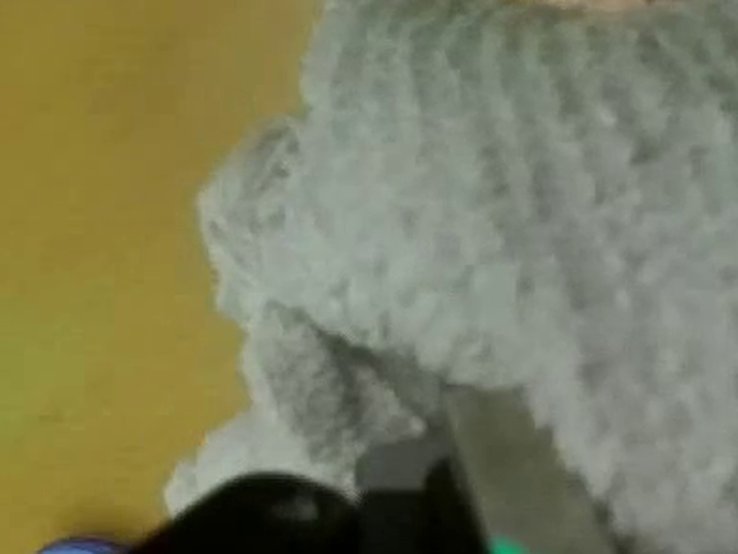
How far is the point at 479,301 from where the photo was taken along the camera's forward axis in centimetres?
12.6

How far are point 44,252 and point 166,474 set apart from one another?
4.78 inches

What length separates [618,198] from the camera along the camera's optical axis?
12.5cm

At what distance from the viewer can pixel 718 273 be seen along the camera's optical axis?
0.119 metres

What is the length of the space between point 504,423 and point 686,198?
2.6 centimetres

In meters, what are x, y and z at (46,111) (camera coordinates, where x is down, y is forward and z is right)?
(-0.077, 0.634, -0.151)

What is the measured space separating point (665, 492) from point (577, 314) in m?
0.018

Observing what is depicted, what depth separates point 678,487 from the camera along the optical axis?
111 mm

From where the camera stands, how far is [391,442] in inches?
5.83

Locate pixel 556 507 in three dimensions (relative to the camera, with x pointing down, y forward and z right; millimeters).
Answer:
(18, 110, 15)

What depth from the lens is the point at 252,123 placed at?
564 millimetres

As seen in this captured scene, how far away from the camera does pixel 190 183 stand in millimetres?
587

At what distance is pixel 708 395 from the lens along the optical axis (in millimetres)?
114

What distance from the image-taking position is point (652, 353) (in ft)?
0.386

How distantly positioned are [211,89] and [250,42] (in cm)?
3.0

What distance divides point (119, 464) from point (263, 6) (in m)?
0.227

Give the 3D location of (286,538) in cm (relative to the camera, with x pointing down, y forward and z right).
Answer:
(2.2, 11.5, -0.7)
